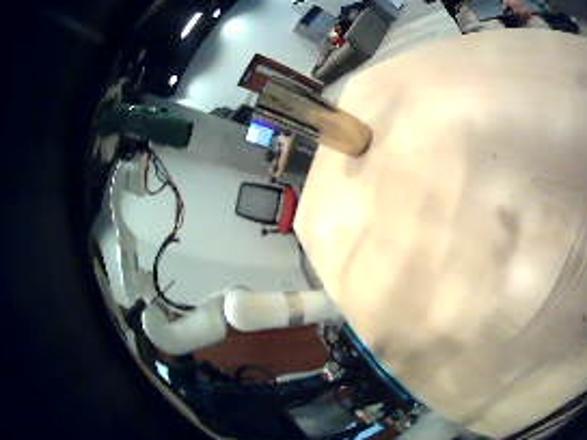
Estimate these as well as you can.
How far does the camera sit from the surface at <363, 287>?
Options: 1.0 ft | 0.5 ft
1.0 ft
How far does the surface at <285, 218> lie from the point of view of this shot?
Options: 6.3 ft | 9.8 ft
6.3 ft
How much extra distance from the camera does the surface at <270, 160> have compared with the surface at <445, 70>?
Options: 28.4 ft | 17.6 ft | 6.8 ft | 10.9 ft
6.8 ft
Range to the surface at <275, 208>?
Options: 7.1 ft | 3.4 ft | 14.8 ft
7.1 ft
